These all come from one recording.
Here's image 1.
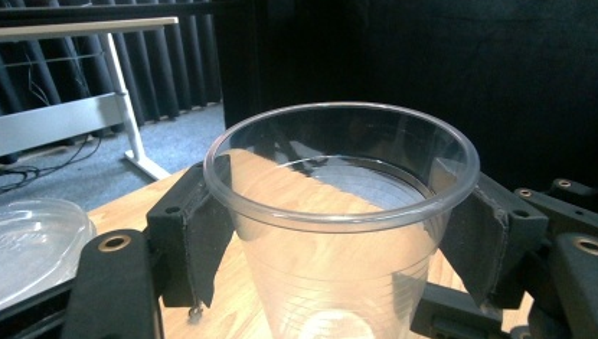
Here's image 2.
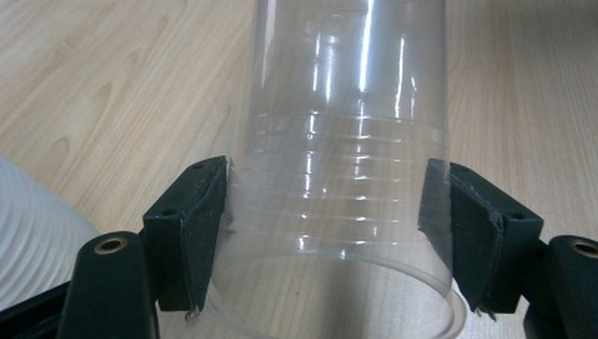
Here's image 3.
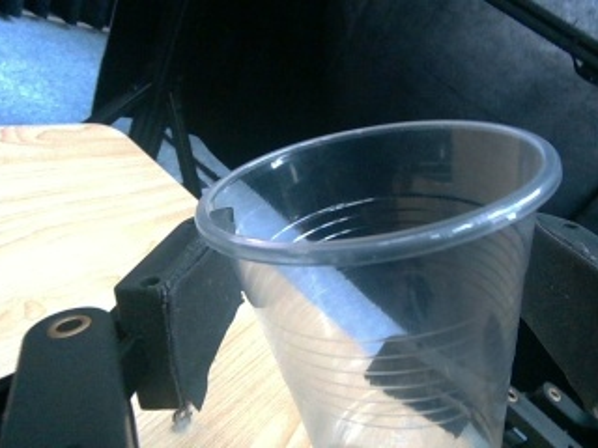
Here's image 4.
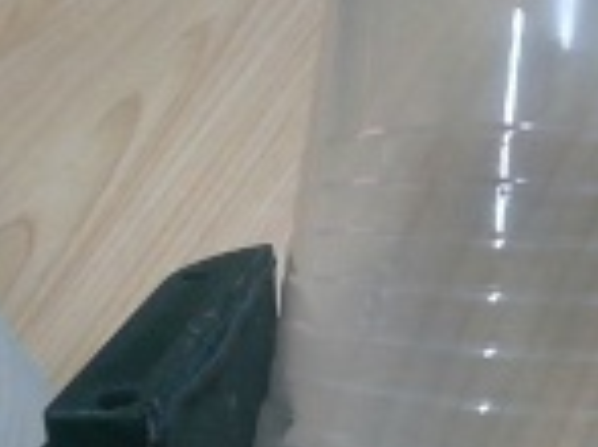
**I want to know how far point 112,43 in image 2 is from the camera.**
Around 25.3 centimeters

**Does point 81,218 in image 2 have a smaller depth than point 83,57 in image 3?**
Yes

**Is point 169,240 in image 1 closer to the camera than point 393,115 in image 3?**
Yes

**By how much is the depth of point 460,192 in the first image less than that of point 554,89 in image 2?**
13.5 centimeters

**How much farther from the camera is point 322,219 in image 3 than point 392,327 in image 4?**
4.1 centimeters

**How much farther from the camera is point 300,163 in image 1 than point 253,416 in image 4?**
5.1 centimeters

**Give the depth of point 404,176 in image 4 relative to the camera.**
Around 8.4 centimeters

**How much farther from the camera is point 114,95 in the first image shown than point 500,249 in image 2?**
145.1 centimeters

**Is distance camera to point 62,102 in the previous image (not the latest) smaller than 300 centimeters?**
Yes

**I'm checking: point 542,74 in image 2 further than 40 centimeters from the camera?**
No

